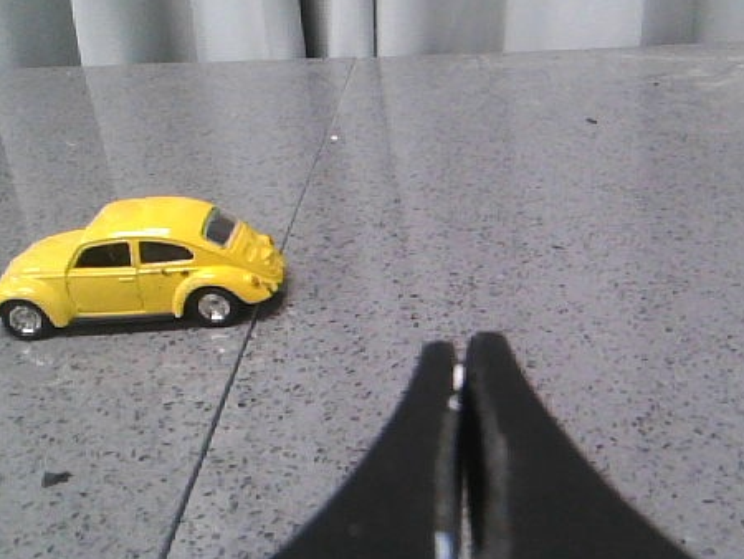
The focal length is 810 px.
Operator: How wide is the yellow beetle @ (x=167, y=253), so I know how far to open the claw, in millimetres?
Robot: roughly 47 mm
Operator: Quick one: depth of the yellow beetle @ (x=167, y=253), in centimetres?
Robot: roughly 30.2 cm
